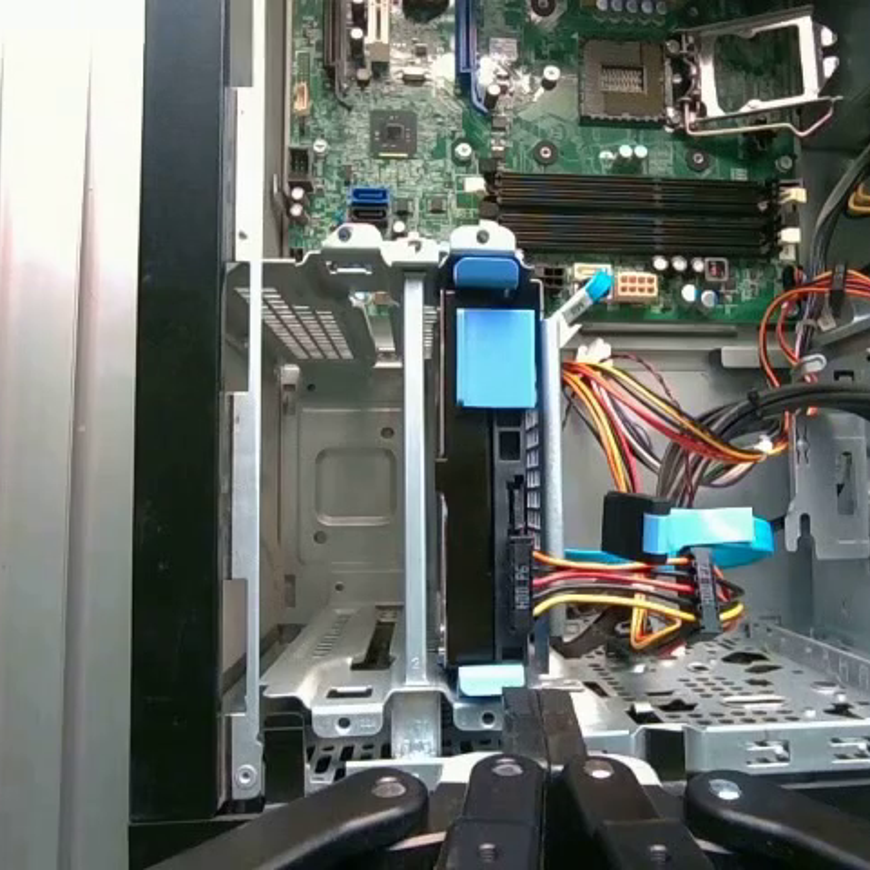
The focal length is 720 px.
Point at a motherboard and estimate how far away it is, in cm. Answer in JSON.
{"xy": [524, 116], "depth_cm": 34.5}
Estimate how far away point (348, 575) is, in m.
0.336
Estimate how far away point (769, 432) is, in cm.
33.0
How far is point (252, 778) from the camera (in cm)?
16.7
